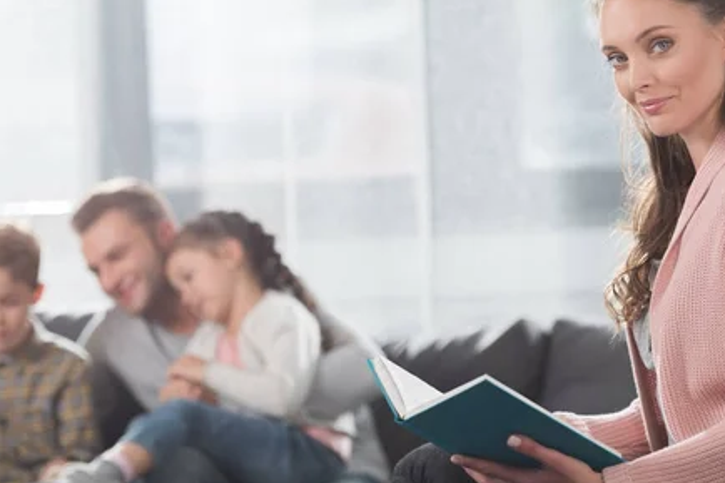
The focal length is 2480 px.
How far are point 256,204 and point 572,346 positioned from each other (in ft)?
4.02

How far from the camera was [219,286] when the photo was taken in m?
4.97

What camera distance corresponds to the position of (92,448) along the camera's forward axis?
4.93 meters

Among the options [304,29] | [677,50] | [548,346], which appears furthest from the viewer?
[304,29]

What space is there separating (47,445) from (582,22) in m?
1.64

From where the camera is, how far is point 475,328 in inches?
202

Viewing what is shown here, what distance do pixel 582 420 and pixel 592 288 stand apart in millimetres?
2439

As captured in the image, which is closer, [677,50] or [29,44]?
[677,50]

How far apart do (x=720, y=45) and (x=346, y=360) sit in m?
2.01

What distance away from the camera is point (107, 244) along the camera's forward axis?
5.18 m

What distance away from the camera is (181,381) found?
16.1 ft

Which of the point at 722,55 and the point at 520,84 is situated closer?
the point at 722,55

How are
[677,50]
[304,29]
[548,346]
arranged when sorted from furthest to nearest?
[304,29], [548,346], [677,50]

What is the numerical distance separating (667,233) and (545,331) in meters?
1.80

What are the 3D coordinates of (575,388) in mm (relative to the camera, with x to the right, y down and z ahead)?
(405, 280, 4717)

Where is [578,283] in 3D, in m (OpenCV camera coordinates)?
(0.50, 0.10, 5.70)

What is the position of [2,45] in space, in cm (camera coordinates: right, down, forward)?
(-86, -47, 594)

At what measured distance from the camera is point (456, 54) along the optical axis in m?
5.74

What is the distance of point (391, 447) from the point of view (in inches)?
196

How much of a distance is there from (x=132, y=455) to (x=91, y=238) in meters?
0.76

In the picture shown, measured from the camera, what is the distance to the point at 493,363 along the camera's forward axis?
4.89 m

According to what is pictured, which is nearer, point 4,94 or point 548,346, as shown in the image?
point 548,346

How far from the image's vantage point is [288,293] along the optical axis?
4.98 m
